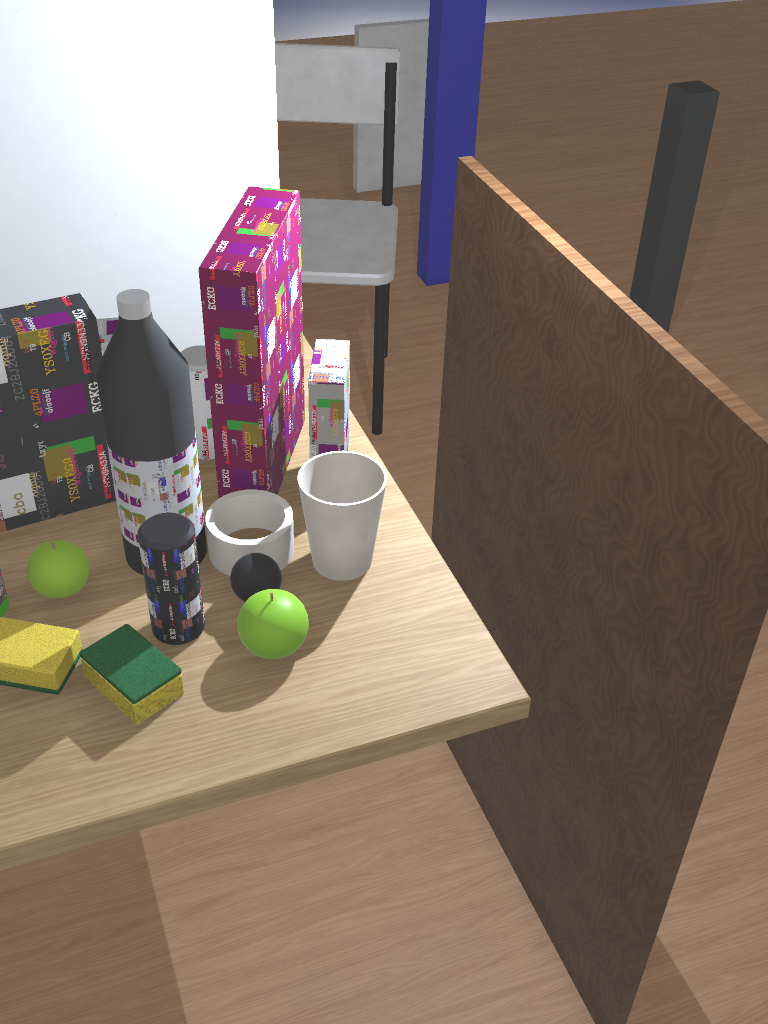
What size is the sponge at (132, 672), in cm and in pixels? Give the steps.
Real size ≈ 9.2 cm
Edges: (98, 641), (167, 704)
Size in pixels = √((167 - 98)² + (704 - 641)²) = 93 px
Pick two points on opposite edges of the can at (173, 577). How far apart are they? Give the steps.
Real size ≈ 5.3 cm
Edges: (144, 581), (199, 575)
Size in pixels = √((199 - 144)² + (581 - 575)²) = 55 px
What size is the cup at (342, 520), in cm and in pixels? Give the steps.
Real size ≈ 13.7 cm
Edges: (342, 451), (342, 580)
Size in pixels = 580 - 451 = 129 px
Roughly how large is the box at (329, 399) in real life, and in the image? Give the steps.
Real size ≈ 12.5 cm
Edges: (329, 339), (329, 451)
Size in pixels = 451 - 339 = 112 px
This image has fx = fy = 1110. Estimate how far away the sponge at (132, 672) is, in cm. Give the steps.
Distance = focal length · real size / size in pixels = 1110 · 9.2 / 93 = 109.8 cm
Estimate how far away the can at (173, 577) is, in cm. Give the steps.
Distance = focal length · real size / size in pixels = 1110 · 5.3 / 55 = 107.0 cm
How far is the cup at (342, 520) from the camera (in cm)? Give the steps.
Distance = focal length · real size / size in pixels = 1110 · 13.7 / 129 = 117.9 cm
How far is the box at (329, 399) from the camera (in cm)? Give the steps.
Distance = focal length · real size / size in pixels = 1110 · 12.5 / 112 = 123.9 cm
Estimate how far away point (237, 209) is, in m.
1.181
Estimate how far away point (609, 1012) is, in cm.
164.7
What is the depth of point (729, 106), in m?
4.878
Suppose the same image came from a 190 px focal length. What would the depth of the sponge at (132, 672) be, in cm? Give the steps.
Distance = focal length · real size / size in pixels = 190 · 9.2 / 93 = 18.8 cm
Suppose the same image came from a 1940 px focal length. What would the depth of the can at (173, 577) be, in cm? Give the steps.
Distance = focal length · real size / size in pixels = 1940 · 5.3 / 55 = 186.9 cm
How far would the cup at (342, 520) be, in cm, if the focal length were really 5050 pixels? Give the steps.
Distance = focal length · real size / size in pixels = 5050 · 13.7 / 129 = 536.3 cm
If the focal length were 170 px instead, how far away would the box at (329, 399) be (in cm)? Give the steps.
Distance = focal length · real size / size in pixels = 170 · 12.5 / 112 = 19.0 cm
